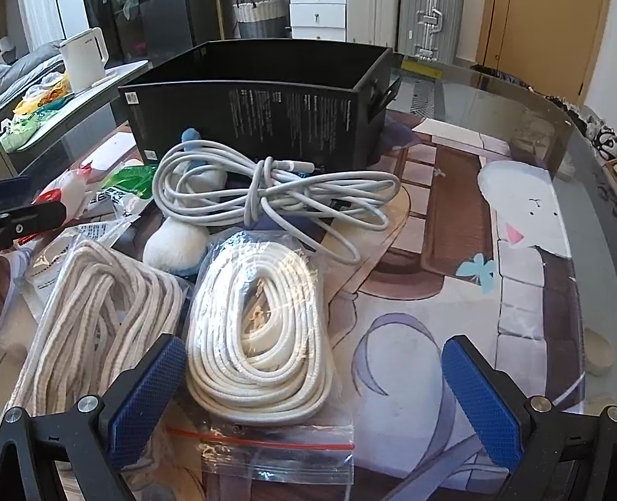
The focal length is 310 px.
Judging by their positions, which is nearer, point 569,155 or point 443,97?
point 569,155

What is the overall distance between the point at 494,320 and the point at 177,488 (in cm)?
16.4

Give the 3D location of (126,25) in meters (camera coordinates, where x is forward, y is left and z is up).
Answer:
(1.790, 1.562, 1.914)

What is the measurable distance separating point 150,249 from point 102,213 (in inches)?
3.36

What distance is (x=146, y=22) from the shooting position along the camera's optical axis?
5.517 ft

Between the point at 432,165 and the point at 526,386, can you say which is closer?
the point at 526,386

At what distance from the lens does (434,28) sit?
1.279m

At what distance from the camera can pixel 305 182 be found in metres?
0.135

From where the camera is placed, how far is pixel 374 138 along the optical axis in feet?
0.691

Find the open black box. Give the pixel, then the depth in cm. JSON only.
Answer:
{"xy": [259, 103], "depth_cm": 15.4}

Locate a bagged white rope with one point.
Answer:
(259, 337)

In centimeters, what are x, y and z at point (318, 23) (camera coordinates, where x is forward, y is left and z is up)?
(151.1, -5.4, 136.8)

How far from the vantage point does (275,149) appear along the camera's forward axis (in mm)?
175

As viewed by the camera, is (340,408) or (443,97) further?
(443,97)

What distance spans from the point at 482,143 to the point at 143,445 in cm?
31.6

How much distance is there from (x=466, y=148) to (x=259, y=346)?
23.4 cm

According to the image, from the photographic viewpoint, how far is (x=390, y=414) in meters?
0.111

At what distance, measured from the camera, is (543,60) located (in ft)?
4.677

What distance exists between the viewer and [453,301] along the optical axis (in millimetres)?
144
